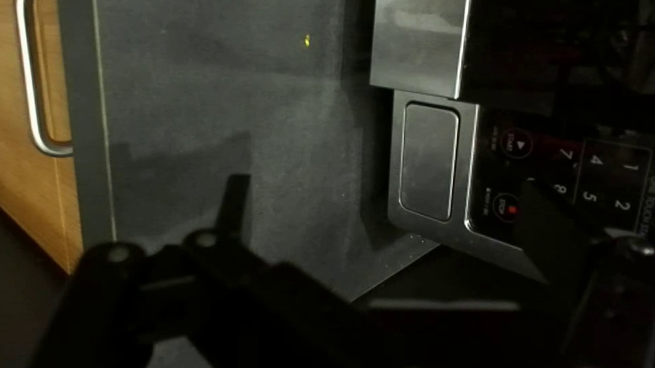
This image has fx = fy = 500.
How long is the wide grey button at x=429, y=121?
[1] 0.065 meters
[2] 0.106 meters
[1] 0.065 meters
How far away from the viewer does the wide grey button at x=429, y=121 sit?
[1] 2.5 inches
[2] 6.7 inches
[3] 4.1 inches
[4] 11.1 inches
[4] 11.1 inches
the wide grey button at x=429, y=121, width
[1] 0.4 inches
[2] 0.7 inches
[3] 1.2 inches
[3] 1.2 inches
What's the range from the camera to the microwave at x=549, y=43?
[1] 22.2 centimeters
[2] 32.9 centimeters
[1] 22.2 centimeters
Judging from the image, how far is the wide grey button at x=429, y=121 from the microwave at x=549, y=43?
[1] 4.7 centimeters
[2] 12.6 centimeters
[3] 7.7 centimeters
[3] 7.7 centimeters
